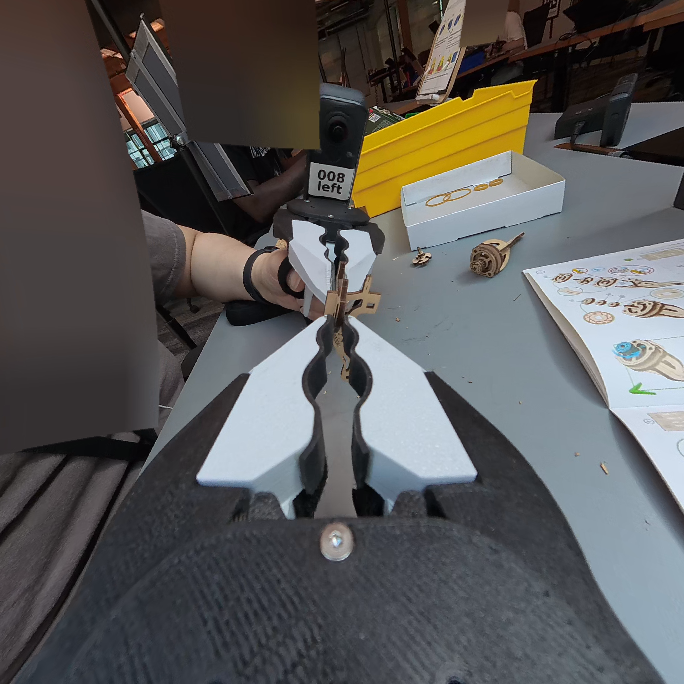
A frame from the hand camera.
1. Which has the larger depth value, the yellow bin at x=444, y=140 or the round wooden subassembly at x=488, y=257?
the yellow bin
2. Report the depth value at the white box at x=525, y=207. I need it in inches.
12.6 in
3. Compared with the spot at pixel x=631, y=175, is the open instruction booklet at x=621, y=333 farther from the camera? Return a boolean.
false
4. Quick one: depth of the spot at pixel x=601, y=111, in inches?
18.0 in
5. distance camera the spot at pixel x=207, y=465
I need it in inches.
2.6 in
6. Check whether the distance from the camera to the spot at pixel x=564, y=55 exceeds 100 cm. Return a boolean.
true
